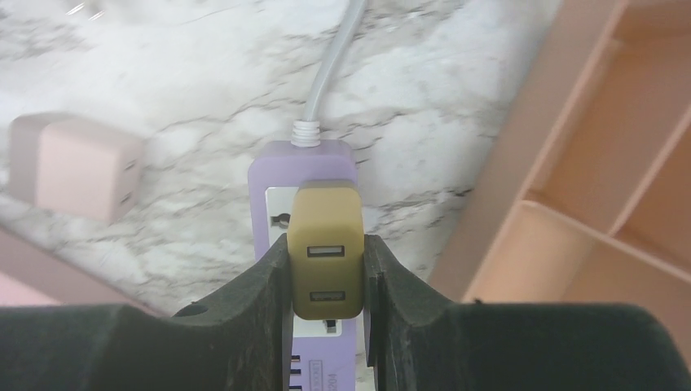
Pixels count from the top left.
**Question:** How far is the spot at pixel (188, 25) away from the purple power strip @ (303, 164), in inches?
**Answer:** 3.4

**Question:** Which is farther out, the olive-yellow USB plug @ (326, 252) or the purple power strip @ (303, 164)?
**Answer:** purple power strip

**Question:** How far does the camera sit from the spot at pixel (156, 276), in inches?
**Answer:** 8.1

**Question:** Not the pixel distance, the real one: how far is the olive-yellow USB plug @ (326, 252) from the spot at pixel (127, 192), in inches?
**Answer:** 4.6

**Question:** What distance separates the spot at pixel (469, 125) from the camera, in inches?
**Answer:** 7.1

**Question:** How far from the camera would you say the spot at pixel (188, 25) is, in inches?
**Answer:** 6.4

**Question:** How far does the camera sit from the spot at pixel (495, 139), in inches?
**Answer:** 7.2

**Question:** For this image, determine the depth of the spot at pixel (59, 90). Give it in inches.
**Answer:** 6.6

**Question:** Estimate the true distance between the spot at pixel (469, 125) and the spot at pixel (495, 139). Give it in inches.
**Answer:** 0.6

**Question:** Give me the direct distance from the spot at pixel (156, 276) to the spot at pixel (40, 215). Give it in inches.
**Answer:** 2.7

